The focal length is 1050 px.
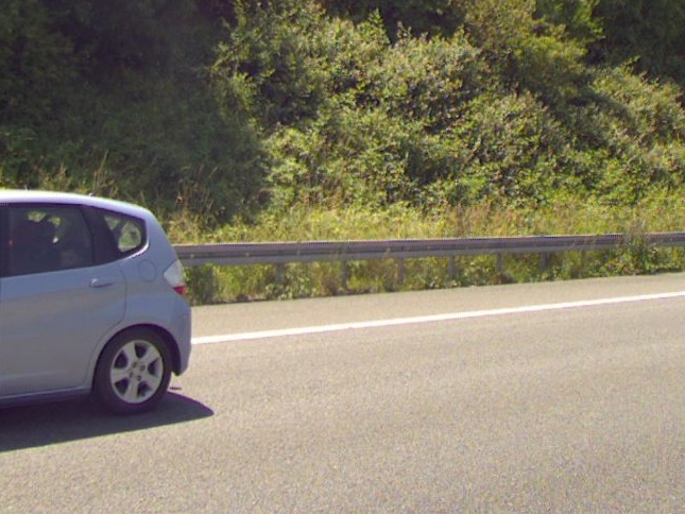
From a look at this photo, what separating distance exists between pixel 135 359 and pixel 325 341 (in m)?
3.86

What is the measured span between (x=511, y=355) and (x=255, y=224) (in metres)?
9.36

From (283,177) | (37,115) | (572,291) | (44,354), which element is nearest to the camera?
(44,354)

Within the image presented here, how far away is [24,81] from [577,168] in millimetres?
14405

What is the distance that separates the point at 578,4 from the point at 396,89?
49.8 feet

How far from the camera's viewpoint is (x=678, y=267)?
73.9 feet

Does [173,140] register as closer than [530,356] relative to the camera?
No

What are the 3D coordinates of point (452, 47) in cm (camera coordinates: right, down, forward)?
(286, -527, 2747)

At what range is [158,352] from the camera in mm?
7697

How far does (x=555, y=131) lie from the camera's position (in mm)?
28185

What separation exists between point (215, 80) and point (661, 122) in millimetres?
17469

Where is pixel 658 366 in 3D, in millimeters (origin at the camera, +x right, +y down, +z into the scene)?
(2782, 927, 9507)

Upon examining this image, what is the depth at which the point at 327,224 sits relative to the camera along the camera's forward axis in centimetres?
1772

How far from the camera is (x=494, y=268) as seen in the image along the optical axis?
19.7 metres

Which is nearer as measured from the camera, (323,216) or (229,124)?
(323,216)

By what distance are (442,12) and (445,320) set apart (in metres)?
21.0

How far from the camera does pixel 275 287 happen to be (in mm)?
15906

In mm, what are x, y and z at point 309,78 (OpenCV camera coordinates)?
(-755, -3959, 24060)

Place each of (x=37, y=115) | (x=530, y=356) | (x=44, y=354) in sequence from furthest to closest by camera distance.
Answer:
(x=37, y=115), (x=530, y=356), (x=44, y=354)

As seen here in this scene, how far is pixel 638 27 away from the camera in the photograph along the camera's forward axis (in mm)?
40471

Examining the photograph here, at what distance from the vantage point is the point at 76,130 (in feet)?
65.1

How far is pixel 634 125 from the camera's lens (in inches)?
1300

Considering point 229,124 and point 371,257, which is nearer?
point 371,257
